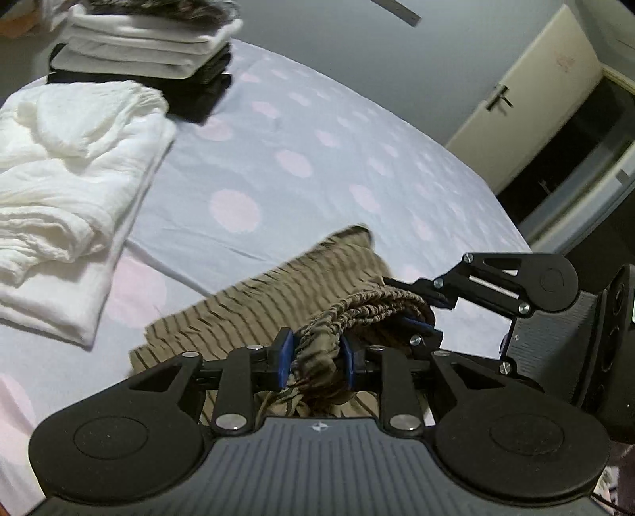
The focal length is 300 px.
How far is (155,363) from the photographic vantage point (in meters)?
0.183

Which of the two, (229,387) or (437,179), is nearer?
(229,387)

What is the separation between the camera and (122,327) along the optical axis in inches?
8.23

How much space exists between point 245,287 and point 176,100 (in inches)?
13.13

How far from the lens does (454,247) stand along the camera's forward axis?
0.633m

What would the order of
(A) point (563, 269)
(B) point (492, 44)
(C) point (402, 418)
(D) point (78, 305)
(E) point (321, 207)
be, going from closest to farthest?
(C) point (402, 418)
(A) point (563, 269)
(D) point (78, 305)
(E) point (321, 207)
(B) point (492, 44)

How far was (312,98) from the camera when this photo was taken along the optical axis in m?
0.759

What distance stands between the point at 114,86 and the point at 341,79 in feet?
6.164

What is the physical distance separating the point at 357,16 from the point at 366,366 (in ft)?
6.822

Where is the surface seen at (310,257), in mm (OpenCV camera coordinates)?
(-10, -7, 333)

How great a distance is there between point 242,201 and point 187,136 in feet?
0.514

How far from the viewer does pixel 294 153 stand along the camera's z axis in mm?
513

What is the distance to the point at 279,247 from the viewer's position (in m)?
0.361

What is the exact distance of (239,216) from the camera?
1.174 ft

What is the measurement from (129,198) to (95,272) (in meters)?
0.078

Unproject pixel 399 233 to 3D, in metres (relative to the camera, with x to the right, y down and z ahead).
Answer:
(0.149, -0.056, 0.534)

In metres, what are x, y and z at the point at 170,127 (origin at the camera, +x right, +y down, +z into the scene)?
(-0.207, -0.189, 0.343)

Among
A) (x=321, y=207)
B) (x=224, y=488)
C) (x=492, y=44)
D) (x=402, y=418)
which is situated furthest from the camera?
(x=492, y=44)

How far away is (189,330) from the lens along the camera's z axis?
9.16 inches

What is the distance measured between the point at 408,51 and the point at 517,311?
2.106m

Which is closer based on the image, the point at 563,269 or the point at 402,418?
the point at 402,418

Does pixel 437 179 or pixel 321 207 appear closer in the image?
pixel 321 207

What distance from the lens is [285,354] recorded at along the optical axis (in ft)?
0.365
